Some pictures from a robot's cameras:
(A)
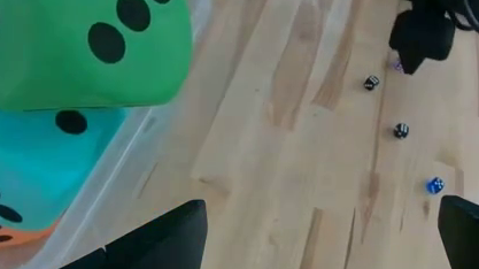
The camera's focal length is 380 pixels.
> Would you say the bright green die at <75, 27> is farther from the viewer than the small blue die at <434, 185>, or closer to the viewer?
closer
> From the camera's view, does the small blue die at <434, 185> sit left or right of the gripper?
right
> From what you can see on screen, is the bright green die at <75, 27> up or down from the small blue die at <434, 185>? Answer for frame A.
up
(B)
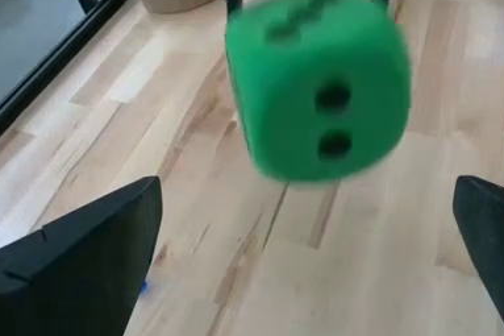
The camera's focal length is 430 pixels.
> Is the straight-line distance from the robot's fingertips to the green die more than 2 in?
yes
